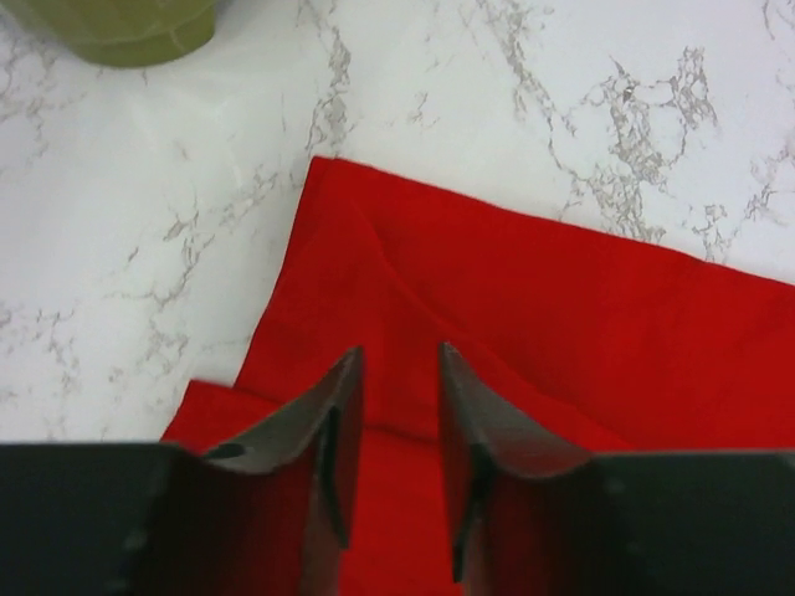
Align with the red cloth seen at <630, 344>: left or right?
right
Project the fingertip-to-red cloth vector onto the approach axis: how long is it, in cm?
4.9
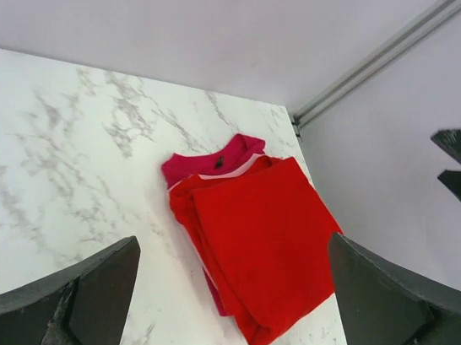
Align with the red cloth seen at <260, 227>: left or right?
right
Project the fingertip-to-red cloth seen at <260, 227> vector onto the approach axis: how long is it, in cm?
16.6
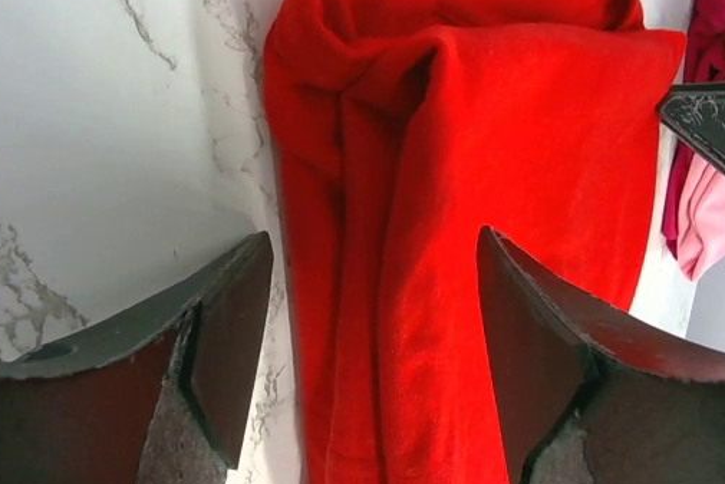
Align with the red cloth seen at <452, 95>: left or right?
right
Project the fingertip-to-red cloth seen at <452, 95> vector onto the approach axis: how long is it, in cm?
1.5
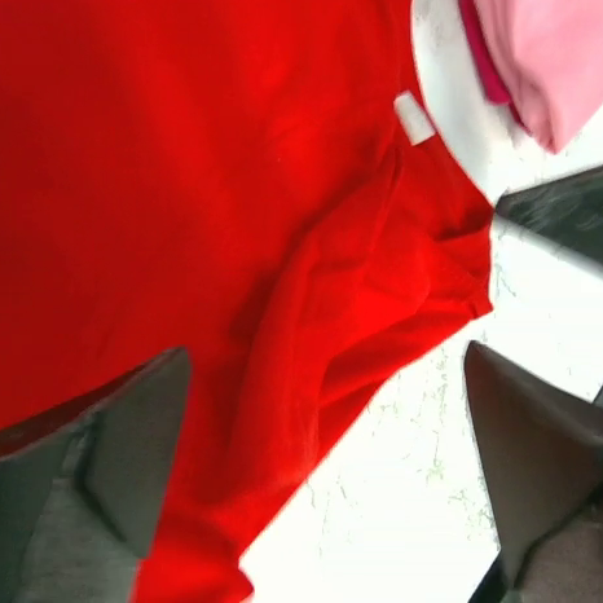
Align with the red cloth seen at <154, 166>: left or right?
left
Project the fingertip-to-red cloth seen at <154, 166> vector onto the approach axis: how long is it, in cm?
7.2
